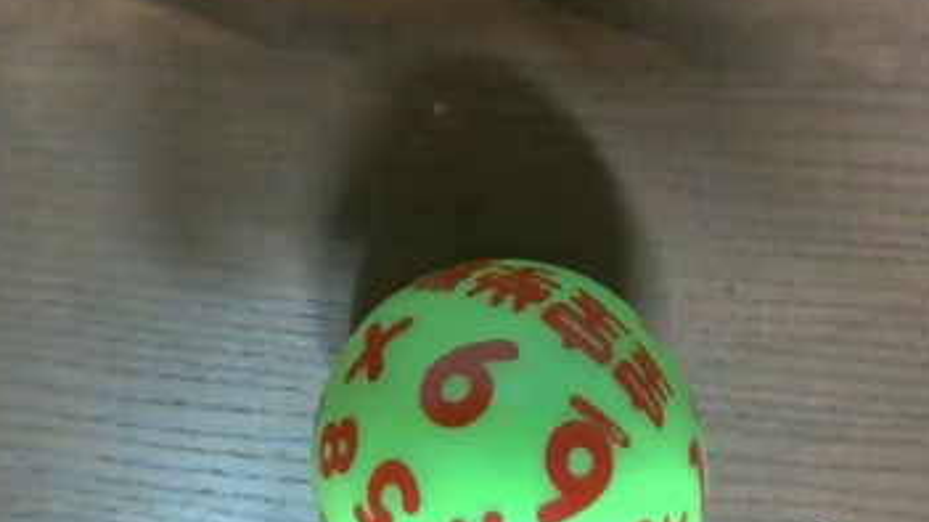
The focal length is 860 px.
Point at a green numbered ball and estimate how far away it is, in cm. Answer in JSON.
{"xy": [512, 465], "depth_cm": 11.8}
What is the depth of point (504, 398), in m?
0.12
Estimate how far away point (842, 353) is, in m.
0.18
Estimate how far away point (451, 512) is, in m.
0.12
